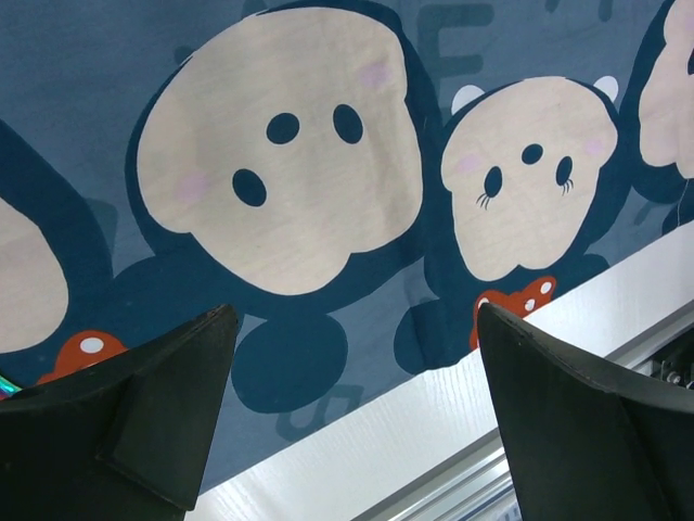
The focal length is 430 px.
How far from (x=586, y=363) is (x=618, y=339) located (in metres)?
0.373

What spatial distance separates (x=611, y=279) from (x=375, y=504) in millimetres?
275

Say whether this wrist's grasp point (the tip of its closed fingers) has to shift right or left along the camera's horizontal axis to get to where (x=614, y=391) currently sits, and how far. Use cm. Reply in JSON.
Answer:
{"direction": "right", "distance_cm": 4.5}

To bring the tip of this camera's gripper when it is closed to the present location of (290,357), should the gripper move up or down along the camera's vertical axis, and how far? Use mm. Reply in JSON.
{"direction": "down", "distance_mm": 39}

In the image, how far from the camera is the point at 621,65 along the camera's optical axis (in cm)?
26.6

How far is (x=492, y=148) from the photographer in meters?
0.252

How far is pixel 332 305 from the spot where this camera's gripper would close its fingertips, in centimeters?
10.4

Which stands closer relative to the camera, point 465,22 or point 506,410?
point 506,410

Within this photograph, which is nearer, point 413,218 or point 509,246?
point 413,218

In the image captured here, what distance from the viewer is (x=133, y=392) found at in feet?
0.271

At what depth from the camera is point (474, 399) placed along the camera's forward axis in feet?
1.139

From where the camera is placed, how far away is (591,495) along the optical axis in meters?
0.077

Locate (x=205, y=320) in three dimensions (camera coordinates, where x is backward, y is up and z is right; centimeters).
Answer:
(-12.6, -1.8, -4.4)

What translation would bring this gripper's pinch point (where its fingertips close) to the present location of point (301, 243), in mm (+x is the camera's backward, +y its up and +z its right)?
(-79, 29, -28)

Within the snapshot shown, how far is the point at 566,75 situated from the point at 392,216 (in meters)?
0.137

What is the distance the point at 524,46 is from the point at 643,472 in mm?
233

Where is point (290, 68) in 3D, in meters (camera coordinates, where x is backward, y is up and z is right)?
(-0.190, 0.087, -0.028)

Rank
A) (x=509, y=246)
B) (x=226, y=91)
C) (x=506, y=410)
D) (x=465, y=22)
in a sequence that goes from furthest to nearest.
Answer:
1. (x=509, y=246)
2. (x=465, y=22)
3. (x=226, y=91)
4. (x=506, y=410)

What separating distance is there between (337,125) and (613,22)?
184 millimetres

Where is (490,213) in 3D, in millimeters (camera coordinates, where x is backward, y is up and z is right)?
(-272, 31, 89)

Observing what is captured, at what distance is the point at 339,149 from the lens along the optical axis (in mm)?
215

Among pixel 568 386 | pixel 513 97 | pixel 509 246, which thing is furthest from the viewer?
pixel 509 246

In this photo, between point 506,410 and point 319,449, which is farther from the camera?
point 319,449

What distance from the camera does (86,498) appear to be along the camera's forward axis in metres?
0.072

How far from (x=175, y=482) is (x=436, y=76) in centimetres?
20.9

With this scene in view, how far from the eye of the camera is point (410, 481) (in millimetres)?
359

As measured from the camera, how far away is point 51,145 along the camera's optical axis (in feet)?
0.551
